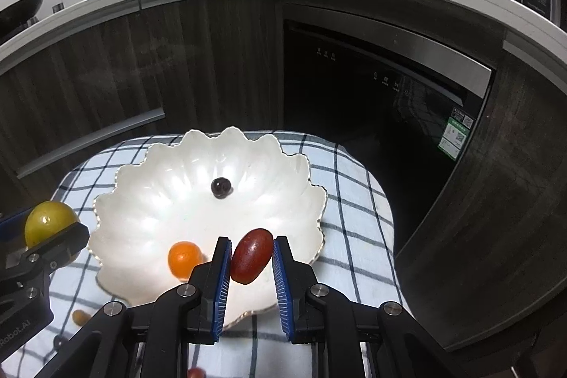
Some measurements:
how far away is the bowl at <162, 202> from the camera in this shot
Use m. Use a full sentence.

The bowl at <162, 202> is at a depth of 0.349 meters.

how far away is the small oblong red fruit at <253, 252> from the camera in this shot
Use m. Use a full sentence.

The small oblong red fruit at <253, 252> is at a depth of 0.112 meters.

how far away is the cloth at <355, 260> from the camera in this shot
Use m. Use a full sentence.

The cloth at <355, 260> is at a depth of 0.267 meters.

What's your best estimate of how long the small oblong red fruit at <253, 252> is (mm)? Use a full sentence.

Measured along its longest side, the small oblong red fruit at <253, 252> is about 29 millimeters.

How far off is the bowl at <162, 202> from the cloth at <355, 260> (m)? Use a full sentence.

distance from the cloth at <355, 260> to the bowl at <162, 202> is roughly 0.278 meters

